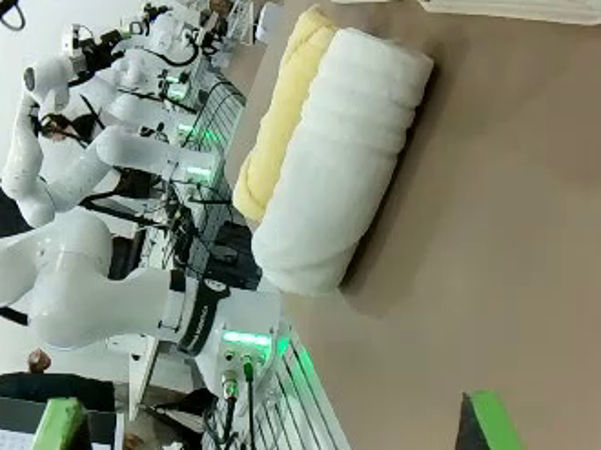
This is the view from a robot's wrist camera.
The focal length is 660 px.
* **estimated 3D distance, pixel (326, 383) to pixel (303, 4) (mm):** 691
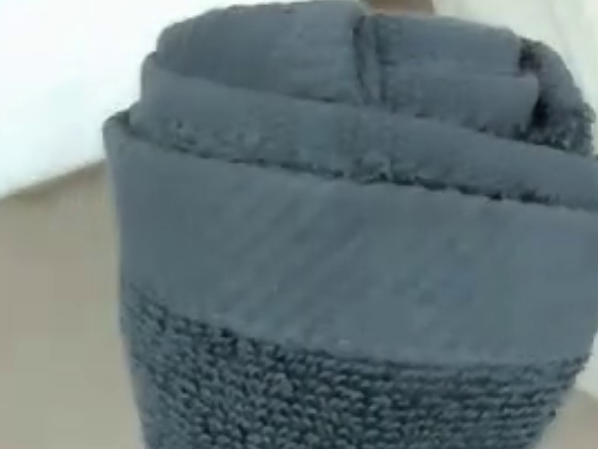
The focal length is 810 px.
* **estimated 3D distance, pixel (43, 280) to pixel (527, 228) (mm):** 300
